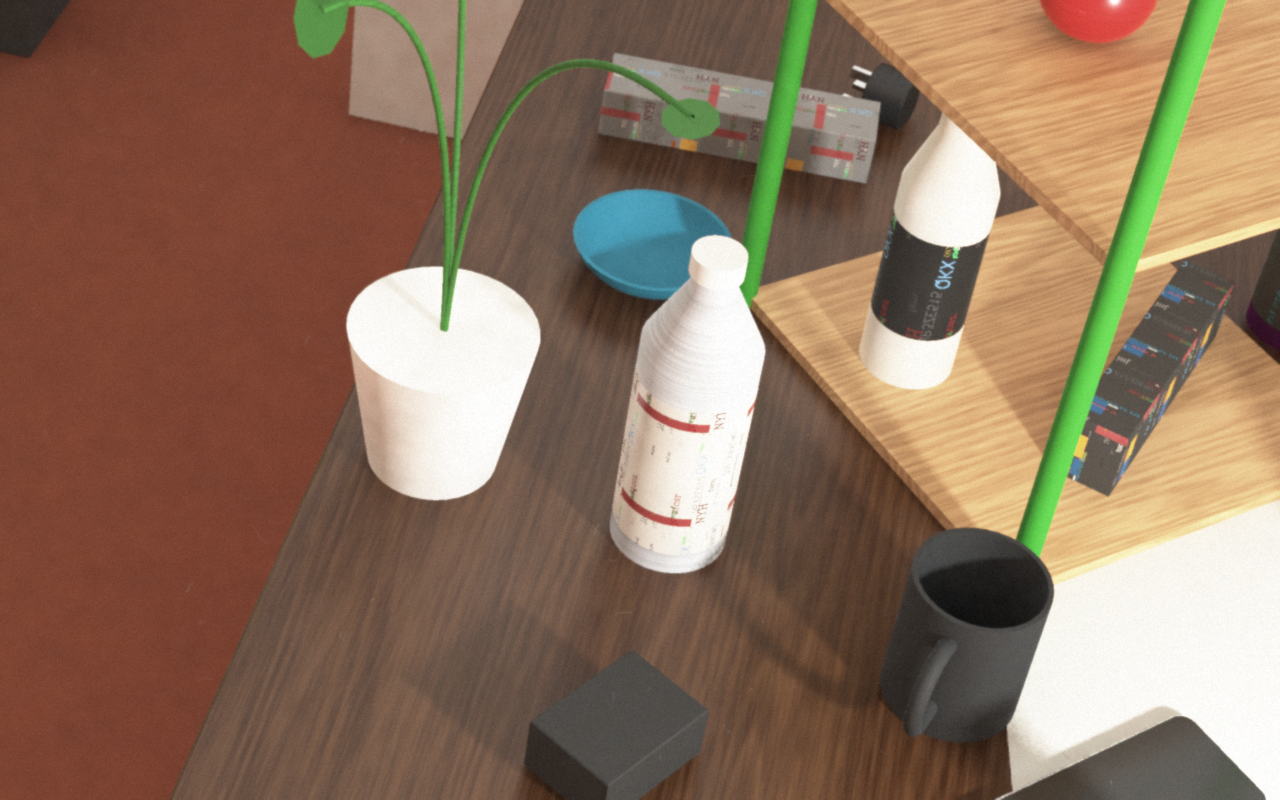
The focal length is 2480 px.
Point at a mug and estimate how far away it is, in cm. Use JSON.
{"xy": [958, 658], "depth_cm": 130.9}
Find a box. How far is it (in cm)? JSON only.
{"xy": [1149, 374], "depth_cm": 151.9}
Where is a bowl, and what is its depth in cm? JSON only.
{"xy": [643, 240], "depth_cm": 164.1}
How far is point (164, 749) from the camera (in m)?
2.155
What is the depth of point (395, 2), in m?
2.754
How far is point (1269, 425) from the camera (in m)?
1.572
